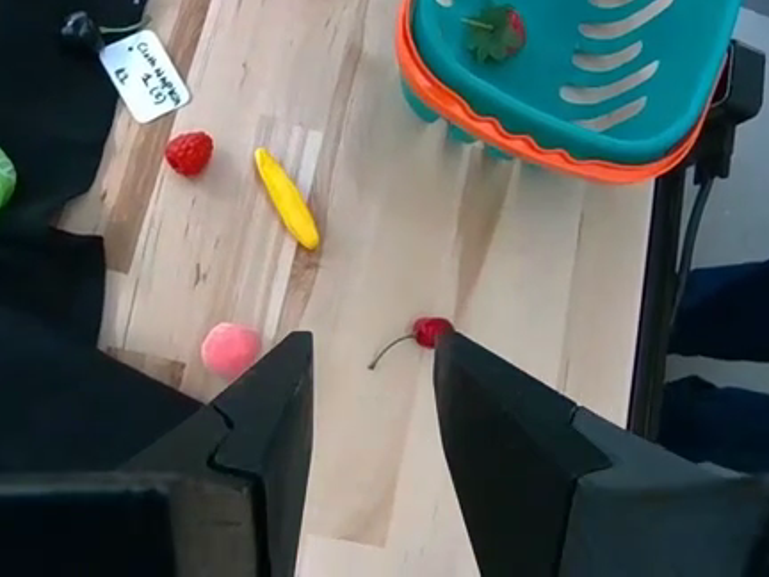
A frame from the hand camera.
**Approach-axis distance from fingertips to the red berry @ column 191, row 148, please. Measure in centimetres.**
22.9 centimetres

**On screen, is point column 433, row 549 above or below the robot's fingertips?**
below

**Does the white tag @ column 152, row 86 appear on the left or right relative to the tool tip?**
left

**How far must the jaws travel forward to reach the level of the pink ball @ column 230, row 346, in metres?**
0.180 metres

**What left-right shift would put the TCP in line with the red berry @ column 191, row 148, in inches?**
3.5 inches left

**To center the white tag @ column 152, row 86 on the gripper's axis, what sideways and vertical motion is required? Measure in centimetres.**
11.7 centimetres left and 3.7 centimetres up

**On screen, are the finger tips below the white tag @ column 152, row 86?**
yep

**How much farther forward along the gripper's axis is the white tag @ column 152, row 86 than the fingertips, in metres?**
0.258 metres

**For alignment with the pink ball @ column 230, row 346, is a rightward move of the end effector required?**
nope

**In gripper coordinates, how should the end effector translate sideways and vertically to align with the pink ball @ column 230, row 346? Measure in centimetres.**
6.5 centimetres left and 9.4 centimetres down

